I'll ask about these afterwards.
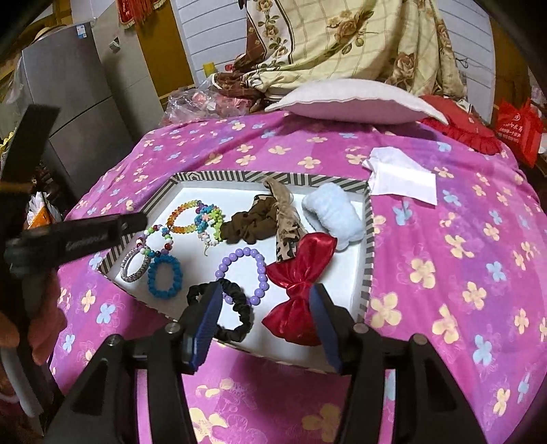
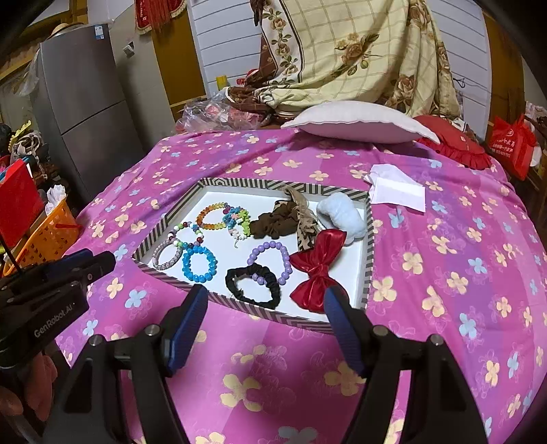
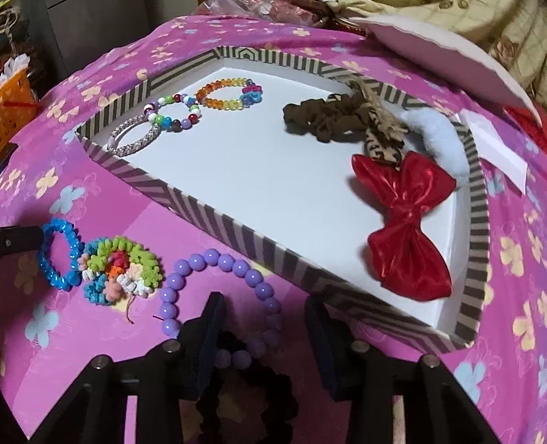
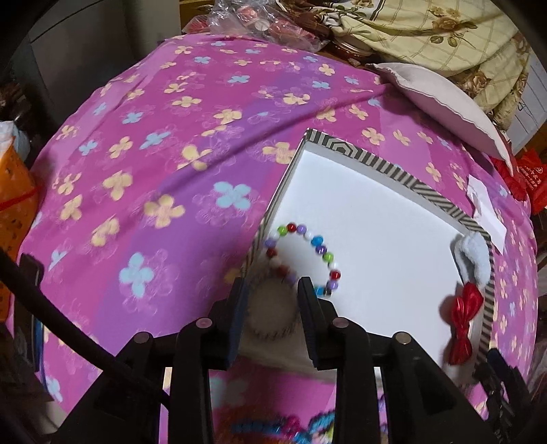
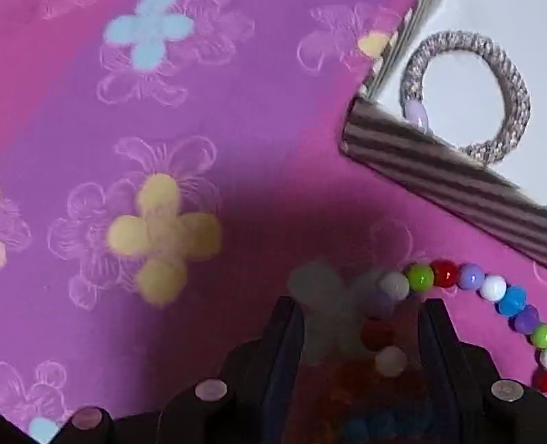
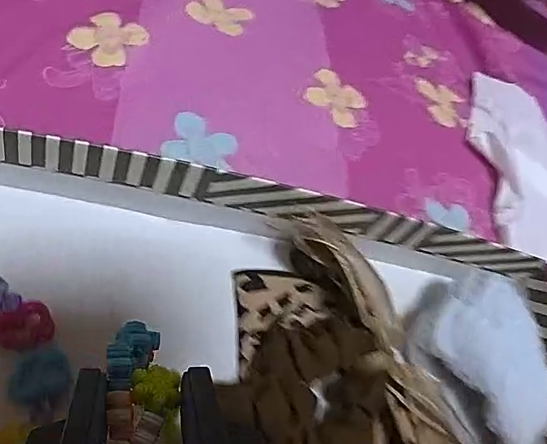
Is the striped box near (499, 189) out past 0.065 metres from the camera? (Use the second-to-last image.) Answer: Yes.
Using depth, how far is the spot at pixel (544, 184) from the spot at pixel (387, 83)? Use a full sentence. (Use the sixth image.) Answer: The distance separating the spot at pixel (544, 184) and the spot at pixel (387, 83) is roughly 0.124 metres.
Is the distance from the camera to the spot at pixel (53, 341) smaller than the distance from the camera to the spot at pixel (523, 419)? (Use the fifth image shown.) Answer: No.
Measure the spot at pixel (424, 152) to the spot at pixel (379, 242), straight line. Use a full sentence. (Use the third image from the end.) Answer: The actual distance between the spot at pixel (424, 152) and the spot at pixel (379, 242) is close to 0.244 metres.
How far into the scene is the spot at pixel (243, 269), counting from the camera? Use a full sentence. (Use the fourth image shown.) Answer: The distance between the lens and the spot at pixel (243, 269) is 0.154 metres.
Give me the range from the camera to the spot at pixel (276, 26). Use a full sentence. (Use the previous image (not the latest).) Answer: From where the picture was taken, the spot at pixel (276, 26) is about 0.159 metres away.
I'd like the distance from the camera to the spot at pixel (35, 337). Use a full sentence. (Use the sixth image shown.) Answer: The spot at pixel (35, 337) is at a depth of 0.160 metres.
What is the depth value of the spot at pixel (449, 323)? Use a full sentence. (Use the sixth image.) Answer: The distance from the camera to the spot at pixel (449, 323) is 0.200 metres.
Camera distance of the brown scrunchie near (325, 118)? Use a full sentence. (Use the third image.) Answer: Along the camera's viewing axis, the brown scrunchie near (325, 118) is 0.190 metres out.
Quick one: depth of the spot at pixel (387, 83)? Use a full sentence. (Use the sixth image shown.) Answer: Along the camera's viewing axis, the spot at pixel (387, 83) is 0.316 metres out.
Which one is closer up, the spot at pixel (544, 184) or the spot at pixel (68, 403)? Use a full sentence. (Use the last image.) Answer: The nearer to the camera, of the spot at pixel (544, 184) and the spot at pixel (68, 403), is the spot at pixel (68, 403).
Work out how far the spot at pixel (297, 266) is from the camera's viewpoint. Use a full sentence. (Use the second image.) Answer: The estimated depth of the spot at pixel (297, 266) from the camera is 0.268 metres.
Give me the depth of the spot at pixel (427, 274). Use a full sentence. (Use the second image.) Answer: Seen from the camera, the spot at pixel (427, 274) lies at a depth of 0.216 metres.
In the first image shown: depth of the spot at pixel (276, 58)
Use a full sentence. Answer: The spot at pixel (276, 58) sits 0.697 metres from the camera.
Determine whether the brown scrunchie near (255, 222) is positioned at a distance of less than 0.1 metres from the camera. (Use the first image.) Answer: No.
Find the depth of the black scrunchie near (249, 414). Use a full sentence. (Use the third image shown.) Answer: The camera is separated from the black scrunchie near (249, 414) by 0.093 metres.
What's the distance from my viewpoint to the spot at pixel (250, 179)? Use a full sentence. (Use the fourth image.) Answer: The distance between the lens and the spot at pixel (250, 179) is 0.221 metres.
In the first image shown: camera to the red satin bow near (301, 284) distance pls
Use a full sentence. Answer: The range from the camera to the red satin bow near (301, 284) is 0.187 metres.
